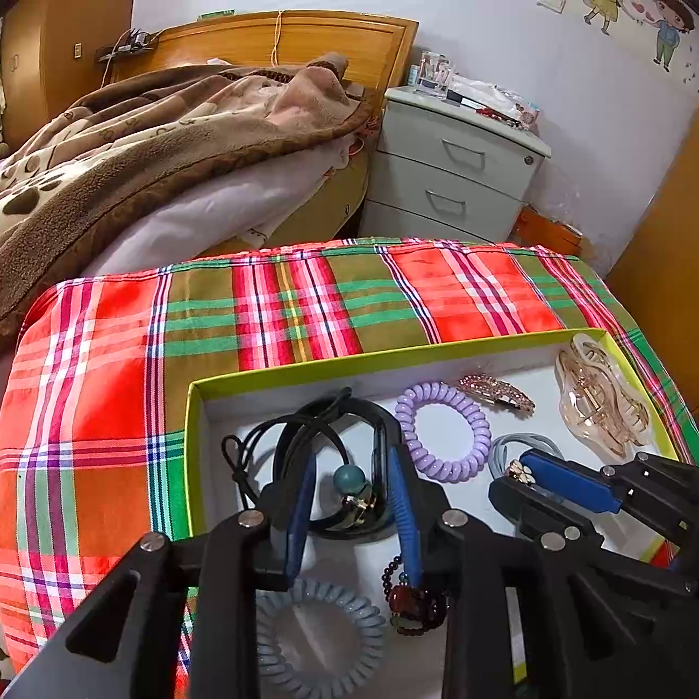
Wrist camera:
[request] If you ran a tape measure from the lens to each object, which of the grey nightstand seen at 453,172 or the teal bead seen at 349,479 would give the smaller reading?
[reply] The teal bead
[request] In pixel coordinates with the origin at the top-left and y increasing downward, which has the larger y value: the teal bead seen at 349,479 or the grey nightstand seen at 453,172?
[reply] The teal bead
